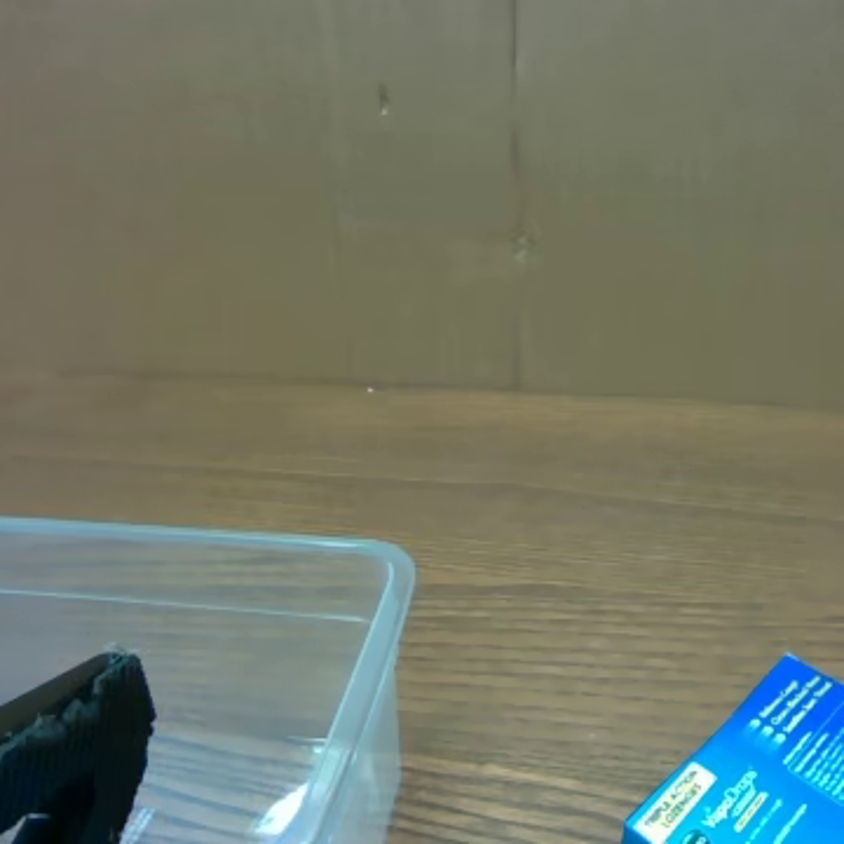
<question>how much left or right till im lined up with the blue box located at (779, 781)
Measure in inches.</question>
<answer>Right: 3.8 in</answer>
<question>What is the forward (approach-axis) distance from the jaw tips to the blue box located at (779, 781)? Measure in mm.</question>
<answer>Approx. 116 mm</answer>
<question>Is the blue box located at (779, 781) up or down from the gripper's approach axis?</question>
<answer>Down</answer>
